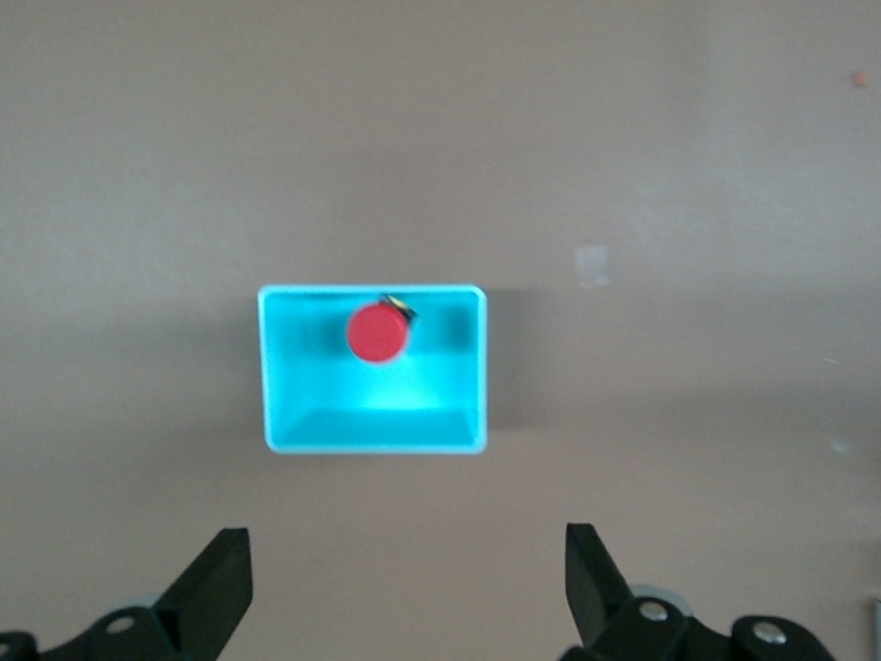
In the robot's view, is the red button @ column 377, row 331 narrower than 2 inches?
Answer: yes
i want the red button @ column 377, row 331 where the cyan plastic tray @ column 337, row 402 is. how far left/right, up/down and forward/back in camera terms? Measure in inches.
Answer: left by 1.6 / down by 2.1 / forward by 3.2
